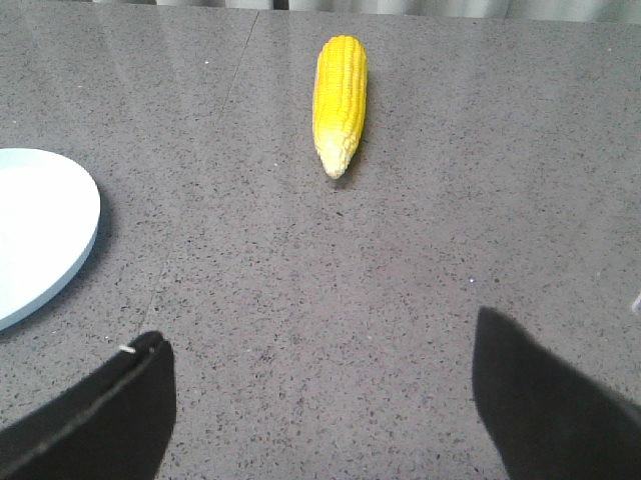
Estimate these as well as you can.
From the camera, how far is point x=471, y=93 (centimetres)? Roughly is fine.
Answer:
Roughly 51 centimetres.
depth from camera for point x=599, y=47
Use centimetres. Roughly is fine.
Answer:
Roughly 57 centimetres.
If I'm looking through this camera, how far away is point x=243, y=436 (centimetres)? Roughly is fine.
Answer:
Roughly 28 centimetres.
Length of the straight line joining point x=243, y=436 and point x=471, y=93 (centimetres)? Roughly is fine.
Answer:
Roughly 40 centimetres.
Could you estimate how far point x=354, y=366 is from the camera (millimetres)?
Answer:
Roughly 303 millimetres.
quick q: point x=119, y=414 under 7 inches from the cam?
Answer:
Yes.
